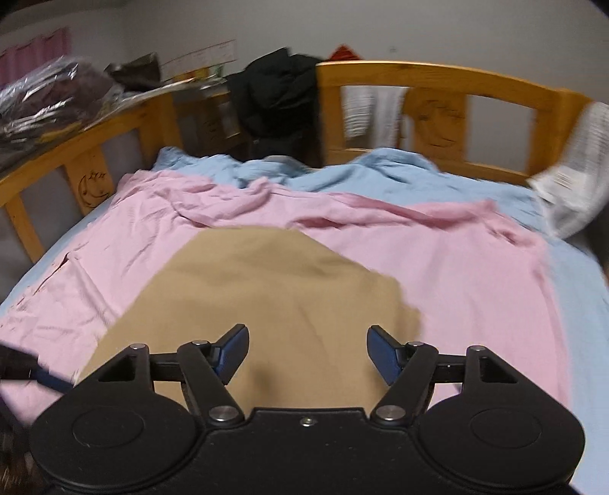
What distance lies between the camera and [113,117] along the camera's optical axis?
555 mm

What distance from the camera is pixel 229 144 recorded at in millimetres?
1048

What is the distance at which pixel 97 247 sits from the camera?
15.91 inches

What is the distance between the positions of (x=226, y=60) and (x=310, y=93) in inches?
74.33

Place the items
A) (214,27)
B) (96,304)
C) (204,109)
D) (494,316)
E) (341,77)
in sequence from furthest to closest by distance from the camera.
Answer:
(214,27), (204,109), (341,77), (96,304), (494,316)

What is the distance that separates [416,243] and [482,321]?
0.481 ft

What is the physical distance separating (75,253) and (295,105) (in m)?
0.742

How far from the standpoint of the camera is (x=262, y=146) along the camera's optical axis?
0.915 m

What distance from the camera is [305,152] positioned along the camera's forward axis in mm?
934

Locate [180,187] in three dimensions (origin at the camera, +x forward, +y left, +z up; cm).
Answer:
(51.6, 25.9, 15.1)

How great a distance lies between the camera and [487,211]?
0.382 meters

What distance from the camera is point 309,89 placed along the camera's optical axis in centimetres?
79.7

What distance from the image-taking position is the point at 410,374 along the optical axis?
7.3cm

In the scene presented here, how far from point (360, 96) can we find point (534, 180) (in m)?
0.647

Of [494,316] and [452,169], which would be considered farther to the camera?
[452,169]

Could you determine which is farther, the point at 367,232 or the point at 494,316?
the point at 367,232

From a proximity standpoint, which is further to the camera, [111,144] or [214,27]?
[214,27]

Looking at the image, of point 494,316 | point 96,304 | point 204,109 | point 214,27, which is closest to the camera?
point 494,316

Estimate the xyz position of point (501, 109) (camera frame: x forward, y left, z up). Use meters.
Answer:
(0.403, -0.380, 0.303)

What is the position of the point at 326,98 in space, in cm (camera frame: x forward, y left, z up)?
(53.4, -3.8, 35.0)

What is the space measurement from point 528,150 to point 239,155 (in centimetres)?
103.7

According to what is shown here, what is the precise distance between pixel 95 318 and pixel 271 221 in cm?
29.7

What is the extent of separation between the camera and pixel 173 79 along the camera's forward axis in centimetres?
224.7
